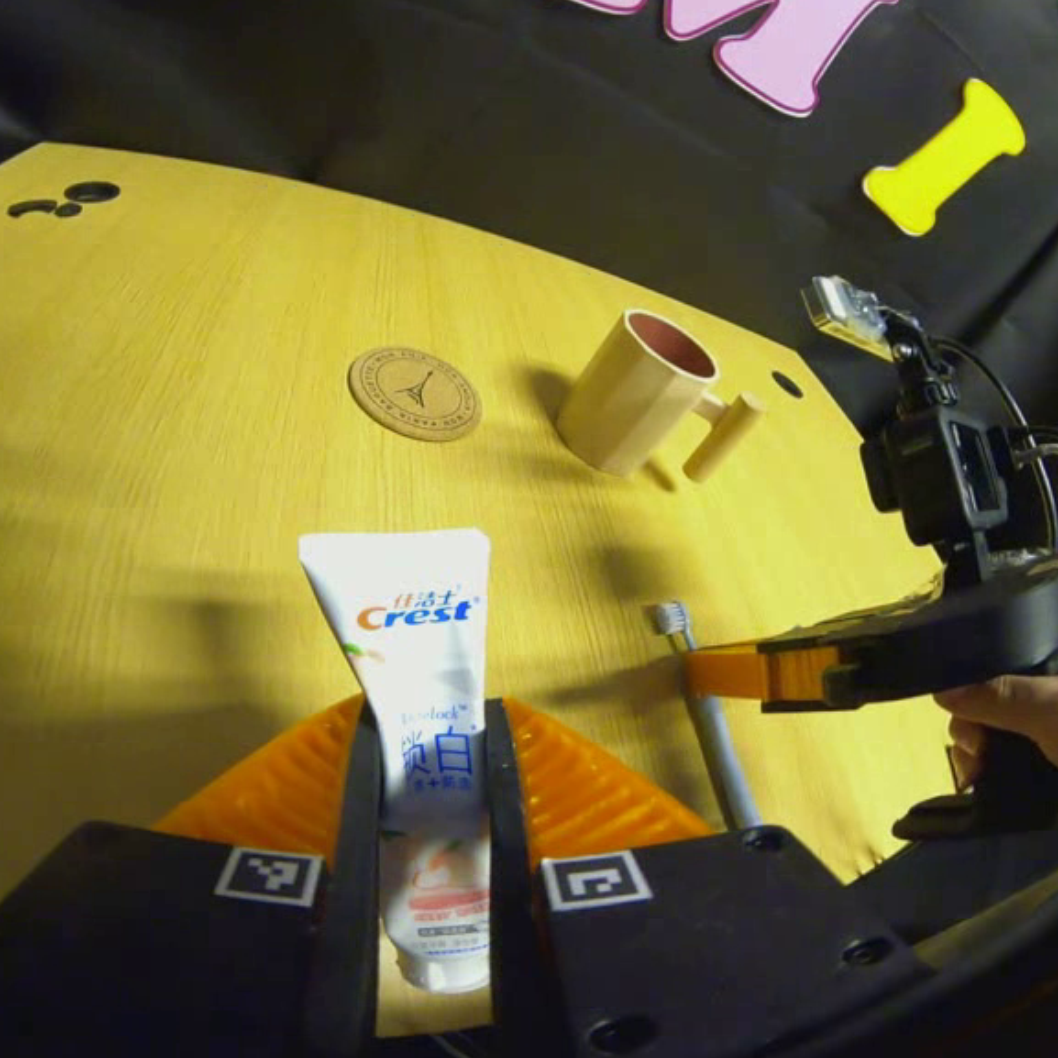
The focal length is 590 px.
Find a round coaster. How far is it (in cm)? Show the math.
Pixel: (407, 385)
Opposite edges: (351, 368), (479, 419)
Size in the image = sqrt((479 - 351)^2 + (419 - 368)^2) = 138 px
True size: about 9.6 cm
Distance from the camera = focal length * true size / size in the image = 590 * 9.6 / 138 = 41.0 cm
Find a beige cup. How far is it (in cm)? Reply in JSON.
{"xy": [642, 385], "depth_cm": 35.9}
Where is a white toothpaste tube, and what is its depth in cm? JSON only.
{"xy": [398, 584], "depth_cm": 10.8}
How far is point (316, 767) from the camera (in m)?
0.101
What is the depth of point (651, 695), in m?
0.276
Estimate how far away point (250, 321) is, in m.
0.388
